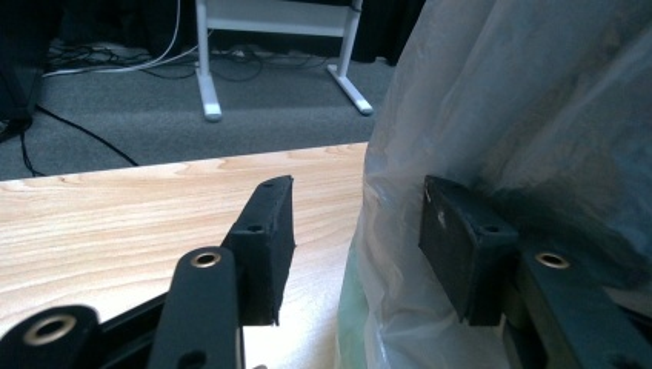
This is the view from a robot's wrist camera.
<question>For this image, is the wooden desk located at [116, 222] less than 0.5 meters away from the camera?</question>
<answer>yes</answer>
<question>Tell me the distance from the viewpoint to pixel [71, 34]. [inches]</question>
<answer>61.5</answer>
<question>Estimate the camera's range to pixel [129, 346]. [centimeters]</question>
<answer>6.1</answer>
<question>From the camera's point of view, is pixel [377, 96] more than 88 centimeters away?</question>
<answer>yes</answer>
